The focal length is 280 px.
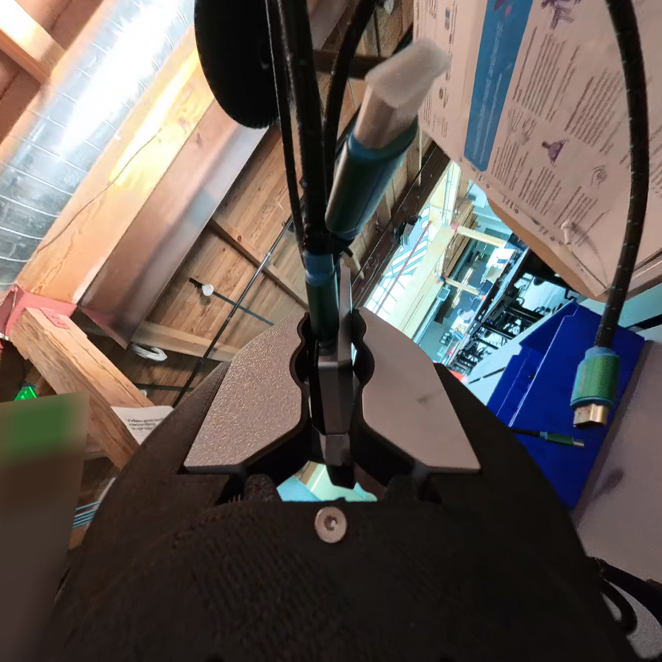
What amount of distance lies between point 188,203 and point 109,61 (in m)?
0.680

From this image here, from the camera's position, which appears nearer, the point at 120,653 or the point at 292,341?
the point at 120,653

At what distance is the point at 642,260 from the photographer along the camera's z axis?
261mm

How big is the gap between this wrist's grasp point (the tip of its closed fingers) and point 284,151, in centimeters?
11.3

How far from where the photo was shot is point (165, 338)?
2655mm

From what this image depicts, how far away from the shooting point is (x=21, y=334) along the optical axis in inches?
56.62

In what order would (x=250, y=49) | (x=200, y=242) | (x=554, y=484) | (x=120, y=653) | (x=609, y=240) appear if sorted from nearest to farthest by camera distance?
(x=120, y=653), (x=609, y=240), (x=554, y=484), (x=250, y=49), (x=200, y=242)

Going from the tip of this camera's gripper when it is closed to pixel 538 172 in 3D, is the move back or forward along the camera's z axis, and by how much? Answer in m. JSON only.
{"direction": "forward", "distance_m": 0.175}

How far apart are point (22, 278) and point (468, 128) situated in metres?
2.106

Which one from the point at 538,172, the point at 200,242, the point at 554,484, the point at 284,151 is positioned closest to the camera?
the point at 284,151

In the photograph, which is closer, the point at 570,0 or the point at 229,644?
the point at 229,644

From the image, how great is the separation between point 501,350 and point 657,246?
3.990 feet

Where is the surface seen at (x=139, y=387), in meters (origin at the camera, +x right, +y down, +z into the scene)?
(-2.005, 0.588, 2.913)

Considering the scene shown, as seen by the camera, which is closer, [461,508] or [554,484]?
[461,508]

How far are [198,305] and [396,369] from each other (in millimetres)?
3405

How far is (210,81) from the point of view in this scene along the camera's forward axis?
0.833m

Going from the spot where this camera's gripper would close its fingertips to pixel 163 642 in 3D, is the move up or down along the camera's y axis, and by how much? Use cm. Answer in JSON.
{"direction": "down", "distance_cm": 5.1}

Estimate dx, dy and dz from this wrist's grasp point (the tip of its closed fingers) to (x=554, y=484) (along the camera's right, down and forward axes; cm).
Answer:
(28.8, 20.6, 21.4)

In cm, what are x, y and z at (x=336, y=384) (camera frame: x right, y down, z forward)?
(0.2, 2.1, 11.0)

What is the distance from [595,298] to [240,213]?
3203 mm

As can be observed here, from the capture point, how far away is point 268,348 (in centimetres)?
10.0

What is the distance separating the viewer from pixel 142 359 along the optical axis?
281.7 cm

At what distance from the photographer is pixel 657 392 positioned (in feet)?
1.072

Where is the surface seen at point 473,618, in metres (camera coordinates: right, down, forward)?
(0.021, 0.041, 0.040)

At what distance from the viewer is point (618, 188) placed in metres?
0.255

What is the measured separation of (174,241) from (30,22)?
3.280ft

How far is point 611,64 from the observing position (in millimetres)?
213
